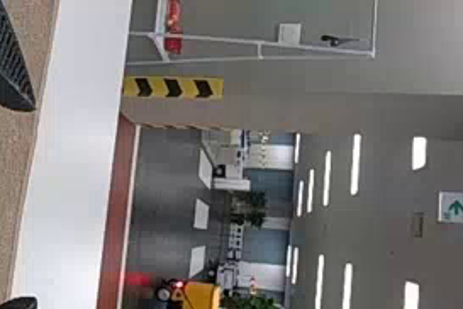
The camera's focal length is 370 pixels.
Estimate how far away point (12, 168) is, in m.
0.35
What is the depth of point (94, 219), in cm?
56.2
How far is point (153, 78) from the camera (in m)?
2.28
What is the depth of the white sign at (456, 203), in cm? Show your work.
Actual span ≈ 22.9 cm
Edges: (456, 192), (456, 223)
Span in pixels = 223 - 192 = 31 px
Depth = focal length × actual span / span in pixels = 370 × 22.9 / 31 = 273.3 cm
